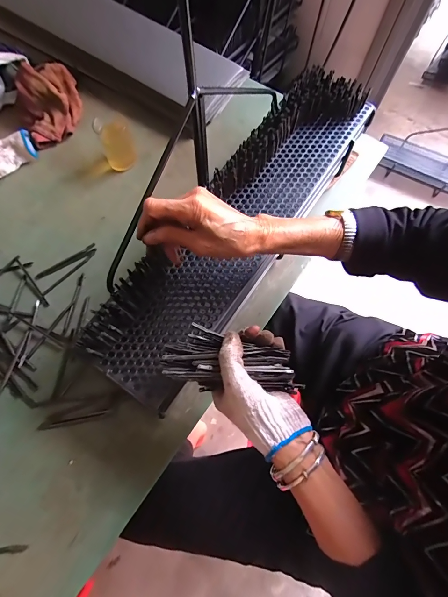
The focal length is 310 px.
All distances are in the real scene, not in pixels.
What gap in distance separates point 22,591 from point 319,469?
15.44 inches

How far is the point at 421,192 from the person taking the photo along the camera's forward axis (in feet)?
4.431

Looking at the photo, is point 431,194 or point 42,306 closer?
point 42,306

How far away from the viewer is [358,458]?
361mm

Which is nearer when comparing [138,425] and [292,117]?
[138,425]

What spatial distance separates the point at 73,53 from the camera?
0.673 metres

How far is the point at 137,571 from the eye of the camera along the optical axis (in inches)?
35.48

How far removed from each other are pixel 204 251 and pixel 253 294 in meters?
0.184

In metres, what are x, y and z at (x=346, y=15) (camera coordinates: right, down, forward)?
(0.477, -1.103, 1.199)

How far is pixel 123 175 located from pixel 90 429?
44.4 centimetres

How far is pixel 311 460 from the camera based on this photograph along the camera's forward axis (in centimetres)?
29.4

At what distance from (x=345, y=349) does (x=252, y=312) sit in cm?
15.9

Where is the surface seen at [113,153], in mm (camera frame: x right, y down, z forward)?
(-202, -265, 564)

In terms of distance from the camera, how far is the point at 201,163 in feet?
1.423

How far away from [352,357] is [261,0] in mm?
1053

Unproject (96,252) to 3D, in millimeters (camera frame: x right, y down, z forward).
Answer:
(-221, -81, 533)

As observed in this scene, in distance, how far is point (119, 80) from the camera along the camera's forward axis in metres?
0.651

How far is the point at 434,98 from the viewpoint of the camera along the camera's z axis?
1.722 m

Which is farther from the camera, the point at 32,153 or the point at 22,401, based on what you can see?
the point at 32,153

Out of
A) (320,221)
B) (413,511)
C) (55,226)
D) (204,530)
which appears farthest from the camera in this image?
(55,226)

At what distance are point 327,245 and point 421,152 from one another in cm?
137.4

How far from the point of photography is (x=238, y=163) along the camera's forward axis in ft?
1.441

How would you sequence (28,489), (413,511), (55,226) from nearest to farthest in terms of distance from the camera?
(413,511) → (28,489) → (55,226)
